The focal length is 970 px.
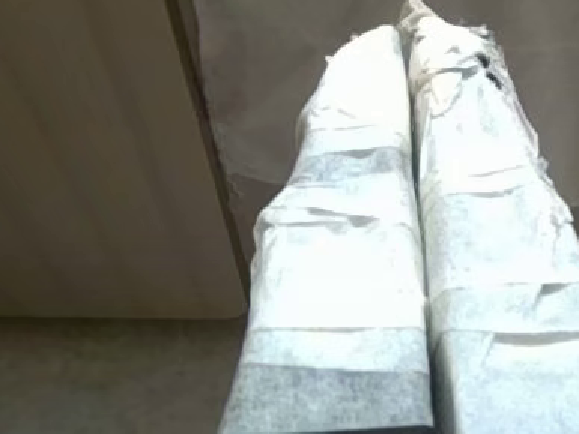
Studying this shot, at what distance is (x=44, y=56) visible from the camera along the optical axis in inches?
15.83

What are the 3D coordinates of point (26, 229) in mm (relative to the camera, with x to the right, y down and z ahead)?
(-151, 6, 566)

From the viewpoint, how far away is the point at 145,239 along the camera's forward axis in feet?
1.862

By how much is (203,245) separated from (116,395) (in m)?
0.193

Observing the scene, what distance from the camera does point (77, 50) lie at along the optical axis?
0.396m

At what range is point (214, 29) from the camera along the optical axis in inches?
15.58

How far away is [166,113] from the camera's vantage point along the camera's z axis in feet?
1.438

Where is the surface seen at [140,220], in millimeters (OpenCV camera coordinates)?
(-82, 1, 546)

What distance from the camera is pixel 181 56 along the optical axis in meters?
0.399

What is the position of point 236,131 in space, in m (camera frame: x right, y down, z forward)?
(-0.024, -0.041, 0.460)

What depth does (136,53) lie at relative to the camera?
1.300 ft

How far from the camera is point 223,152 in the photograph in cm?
48.0

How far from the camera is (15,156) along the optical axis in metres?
0.485
